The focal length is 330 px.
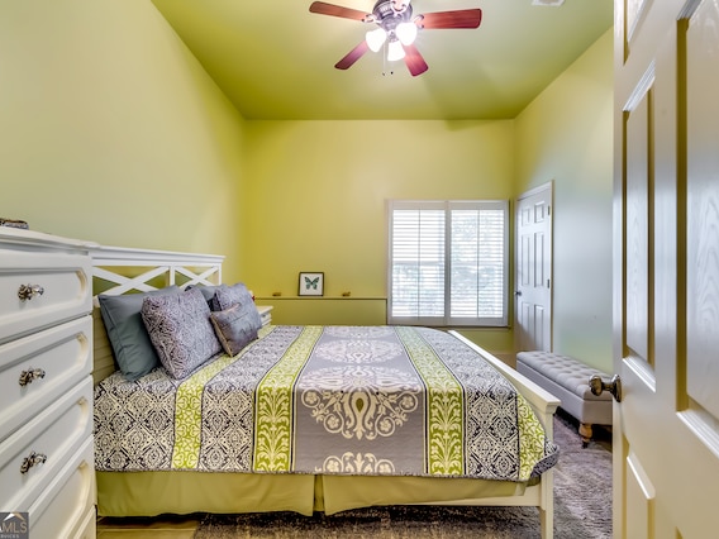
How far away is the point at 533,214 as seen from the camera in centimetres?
356

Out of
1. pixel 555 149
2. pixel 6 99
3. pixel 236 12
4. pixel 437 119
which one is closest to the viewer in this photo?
pixel 6 99

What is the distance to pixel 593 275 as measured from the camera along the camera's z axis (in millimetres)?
2688

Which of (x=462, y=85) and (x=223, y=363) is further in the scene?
(x=462, y=85)

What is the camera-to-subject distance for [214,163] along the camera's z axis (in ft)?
10.4

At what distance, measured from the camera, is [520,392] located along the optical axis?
1599 millimetres

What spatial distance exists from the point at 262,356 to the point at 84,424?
937 millimetres

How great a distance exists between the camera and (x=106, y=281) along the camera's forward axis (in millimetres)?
1801

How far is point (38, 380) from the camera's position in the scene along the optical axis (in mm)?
841

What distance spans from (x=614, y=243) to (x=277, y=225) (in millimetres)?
3599

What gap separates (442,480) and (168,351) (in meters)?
1.37

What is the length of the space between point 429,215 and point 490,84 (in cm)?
147

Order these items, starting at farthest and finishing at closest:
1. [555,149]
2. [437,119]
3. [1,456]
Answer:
1. [437,119]
2. [555,149]
3. [1,456]

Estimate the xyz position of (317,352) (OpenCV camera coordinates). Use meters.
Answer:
(-0.26, 0.51, 2.05)

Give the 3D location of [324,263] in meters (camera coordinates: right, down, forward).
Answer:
(-0.43, -0.07, 4.07)

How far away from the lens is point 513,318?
13.2 ft

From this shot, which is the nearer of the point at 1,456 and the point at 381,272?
the point at 1,456

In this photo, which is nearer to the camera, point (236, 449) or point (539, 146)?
point (236, 449)

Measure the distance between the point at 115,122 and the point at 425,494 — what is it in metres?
2.53

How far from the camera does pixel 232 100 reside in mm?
3507

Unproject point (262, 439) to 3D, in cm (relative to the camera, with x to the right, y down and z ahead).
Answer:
(-42, 73, 143)

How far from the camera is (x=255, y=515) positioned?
5.30 ft

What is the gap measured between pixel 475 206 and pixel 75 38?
3736 mm
